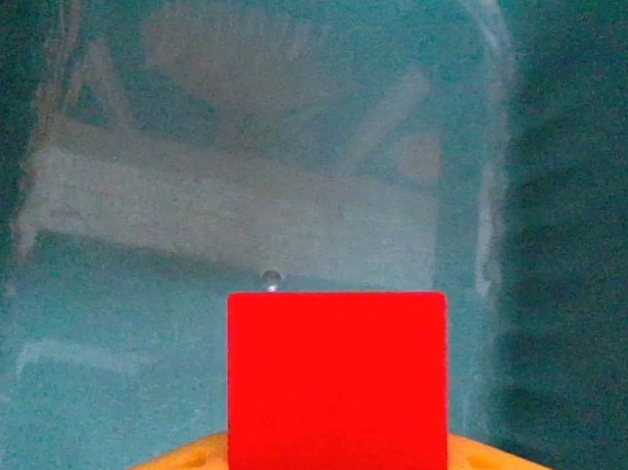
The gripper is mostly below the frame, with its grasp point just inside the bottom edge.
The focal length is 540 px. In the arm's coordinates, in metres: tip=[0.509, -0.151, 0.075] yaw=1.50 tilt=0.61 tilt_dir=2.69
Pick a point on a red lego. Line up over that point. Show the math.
Red lego: at (337, 430)
Where the gripper would land: (274, 411)
Gap right in the picture ≈ -0.006 m, ignoring height (the point only appears right of the landing spot because of the viewpoint)
Gap up in the picture ≈ 0.012 m, ignoring height (the point only appears below the landing spot because of the viewpoint)
Picture right, in the arm's axes = (cos(yaw), sin(yaw)) = (cos(1.50), sin(1.50)) = (0.071, 0.997)
Picture up, in the arm's axes = (-sin(yaw), cos(yaw)) = (-0.997, 0.071)
Move = gap right · picture right + gap up · picture up = -0.006 · (0.071, 0.997) + 0.012 · (-0.997, 0.071) = (-0.012, -0.005) m
New position = tip + move = (0.509, -0.151) + (-0.012, -0.005) = (0.497, -0.156) m
Distance to move = √((-0.012)² + (-0.005)²) = 0.013 m
Already lined up (within 0.02 m)? 0.013 < 0.02, so yes
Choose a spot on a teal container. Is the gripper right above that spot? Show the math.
Teal container: at (598, 280)
Where the gripper would land: (274, 411)
Gap right in the picture ≈ 0.074 m
Gap up in the picture ≈ 0.034 m
Picture right, in the arm's axes = (cos(yaw), sin(yaw)) = (cos(1.50), sin(1.50)) = (0.071, 0.997)
Picture up, in the arm's axes = (-sin(yaw), cos(yaw)) = (-0.997, 0.071)
Move = gap right · picture right + gap up · picture up = 0.074 · (0.071, 0.997) + 0.034 · (-0.997, 0.071) = (-0.029, 0.076) m
New position = tip + move = (0.509, -0.151) + (-0.029, 0.076) = (0.480, -0.075) m
Distance to move = √((-0.029)² + 0.076²) = 0.081 m
Lined up (within 0.02 m)? 0.081 ≥ 0.02, so no
